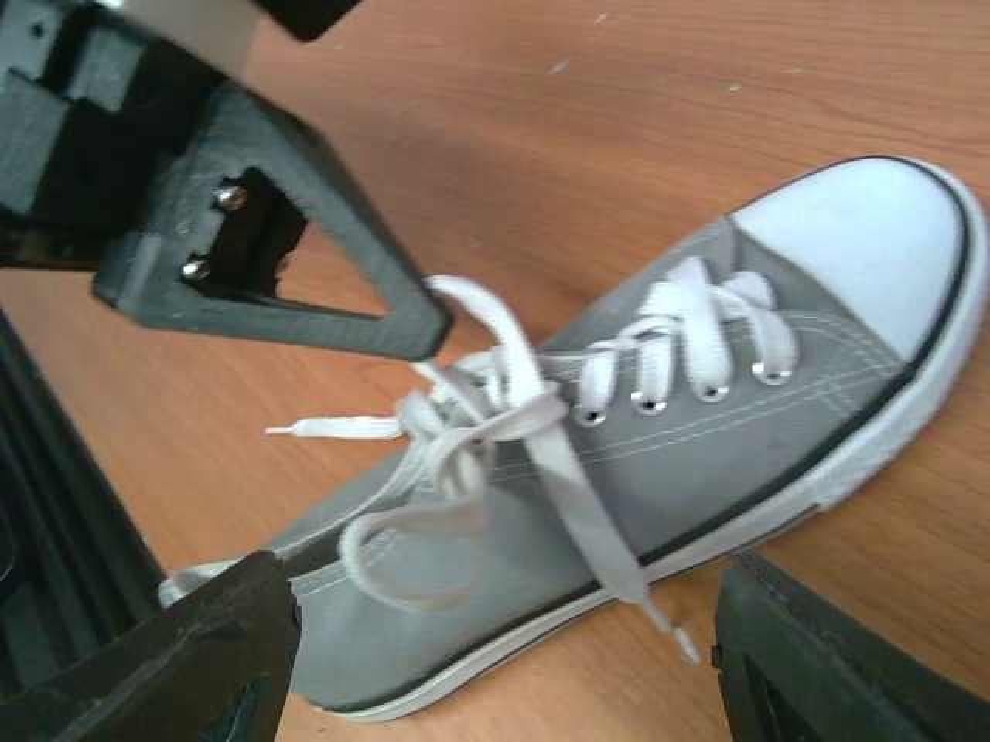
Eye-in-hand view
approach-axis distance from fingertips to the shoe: 0.07 m
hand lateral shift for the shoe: right by 0.06 m
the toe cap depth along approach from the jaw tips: 0.10 m
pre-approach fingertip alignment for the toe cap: right by 0.10 m / up by 0.03 m
